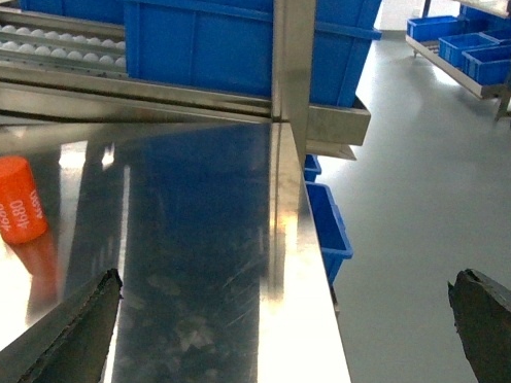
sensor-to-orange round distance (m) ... 0.400
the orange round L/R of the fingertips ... left
